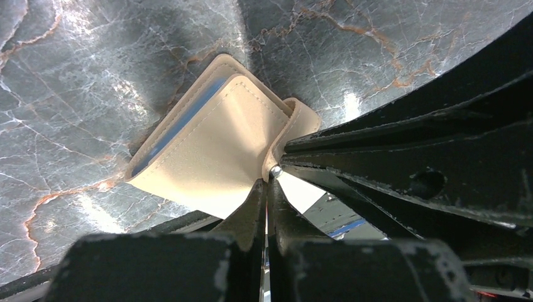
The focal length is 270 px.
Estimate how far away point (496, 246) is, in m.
0.071
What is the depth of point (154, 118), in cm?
12.6
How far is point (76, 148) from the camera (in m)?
0.122
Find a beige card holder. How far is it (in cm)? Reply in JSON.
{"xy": [222, 152], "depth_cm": 13.2}
